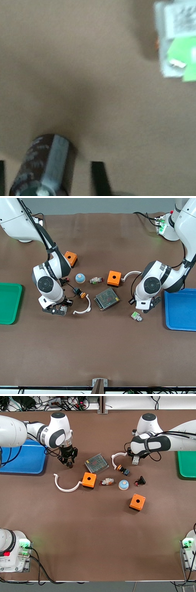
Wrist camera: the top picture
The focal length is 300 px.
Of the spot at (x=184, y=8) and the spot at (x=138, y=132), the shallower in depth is the spot at (x=184, y=8).
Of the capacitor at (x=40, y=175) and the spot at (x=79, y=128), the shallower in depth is the capacitor at (x=40, y=175).
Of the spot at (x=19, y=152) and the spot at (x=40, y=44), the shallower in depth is the spot at (x=40, y=44).
